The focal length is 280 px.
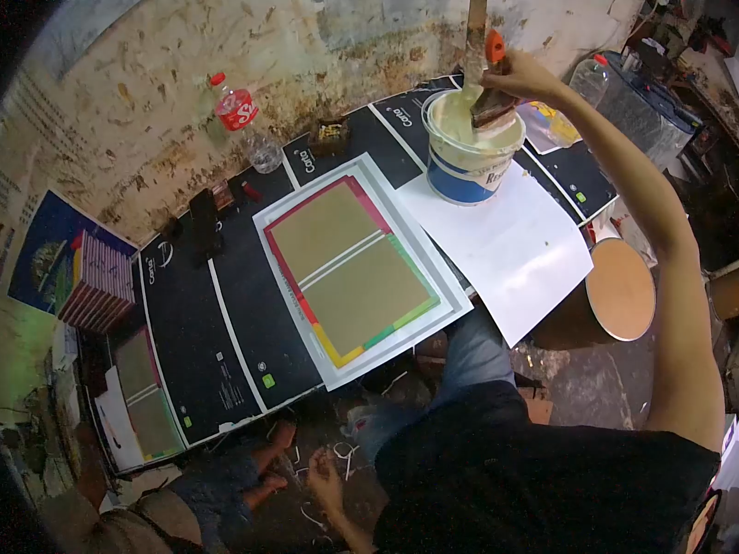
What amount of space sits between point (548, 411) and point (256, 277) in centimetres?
79.6

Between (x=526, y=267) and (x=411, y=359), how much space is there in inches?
34.67

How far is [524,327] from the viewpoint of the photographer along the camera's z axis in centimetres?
54.1

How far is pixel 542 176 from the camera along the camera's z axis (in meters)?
0.585

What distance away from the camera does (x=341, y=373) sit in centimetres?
52.1

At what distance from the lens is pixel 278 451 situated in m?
1.162

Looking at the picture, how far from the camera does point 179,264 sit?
2.222 ft

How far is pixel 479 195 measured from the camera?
1.776 feet

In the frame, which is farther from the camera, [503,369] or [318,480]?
[503,369]

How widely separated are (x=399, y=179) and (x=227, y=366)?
587mm

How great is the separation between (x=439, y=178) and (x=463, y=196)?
64 millimetres

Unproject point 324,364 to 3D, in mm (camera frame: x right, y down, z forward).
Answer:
(-90, 170, 529)

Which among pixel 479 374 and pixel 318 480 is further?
pixel 479 374

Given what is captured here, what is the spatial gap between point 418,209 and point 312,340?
35.4 centimetres

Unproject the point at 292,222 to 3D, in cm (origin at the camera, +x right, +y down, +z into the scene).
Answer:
(-18.1, -12.7, 63.9)

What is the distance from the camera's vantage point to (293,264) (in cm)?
63.3

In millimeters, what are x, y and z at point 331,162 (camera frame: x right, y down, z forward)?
(-101, -289, 672)

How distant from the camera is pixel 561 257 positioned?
1.751 ft

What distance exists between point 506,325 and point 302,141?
70.7 centimetres

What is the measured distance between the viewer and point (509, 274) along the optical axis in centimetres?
54.1
